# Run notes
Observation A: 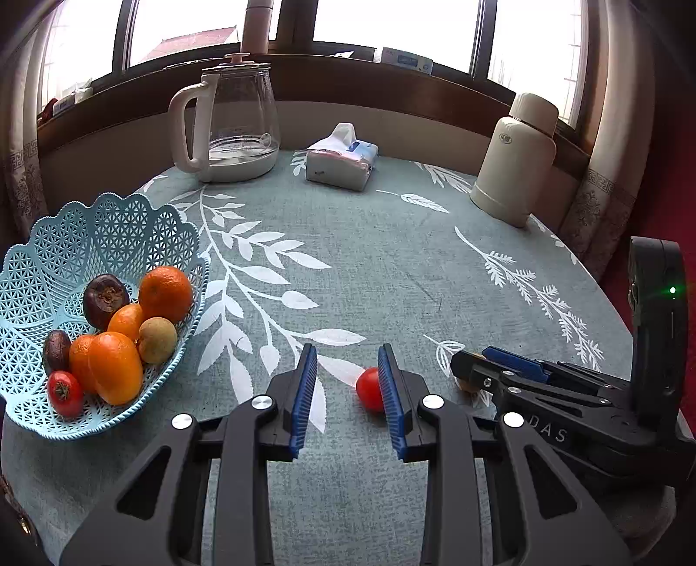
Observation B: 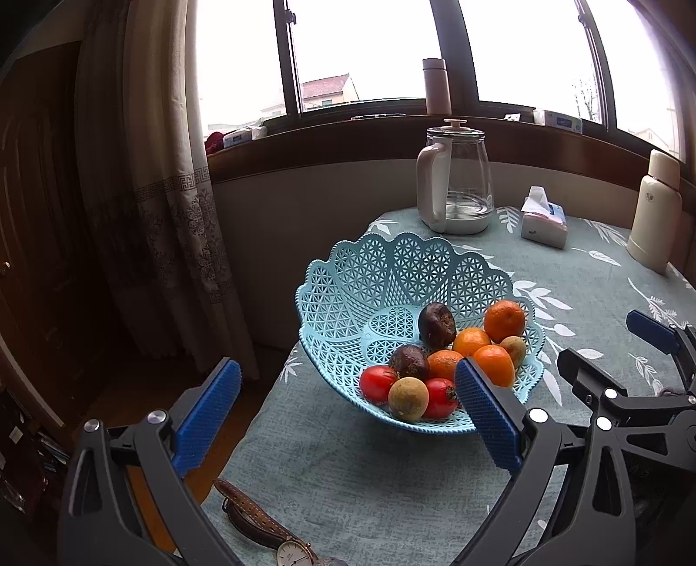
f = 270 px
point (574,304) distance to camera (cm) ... 25
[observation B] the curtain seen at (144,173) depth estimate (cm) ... 68
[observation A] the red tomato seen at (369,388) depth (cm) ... 15
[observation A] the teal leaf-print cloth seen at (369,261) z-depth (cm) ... 26
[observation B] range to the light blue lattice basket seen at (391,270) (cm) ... 29
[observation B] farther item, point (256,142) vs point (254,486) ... point (256,142)
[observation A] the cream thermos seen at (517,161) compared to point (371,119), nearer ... cream thermos seen at (517,161)
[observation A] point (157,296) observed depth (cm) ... 14
